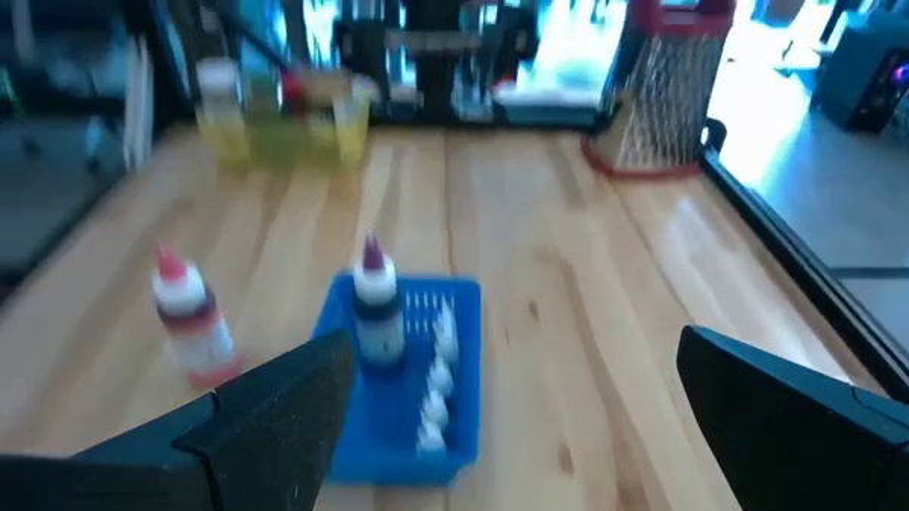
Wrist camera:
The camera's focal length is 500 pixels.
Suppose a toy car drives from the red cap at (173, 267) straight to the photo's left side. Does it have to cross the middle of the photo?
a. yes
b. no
b
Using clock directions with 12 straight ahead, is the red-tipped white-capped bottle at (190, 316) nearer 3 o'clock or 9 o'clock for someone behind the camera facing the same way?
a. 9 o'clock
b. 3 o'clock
a
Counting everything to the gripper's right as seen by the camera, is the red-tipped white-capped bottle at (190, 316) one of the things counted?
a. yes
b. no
b
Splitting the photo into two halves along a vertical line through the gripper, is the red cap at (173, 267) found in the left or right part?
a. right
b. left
b
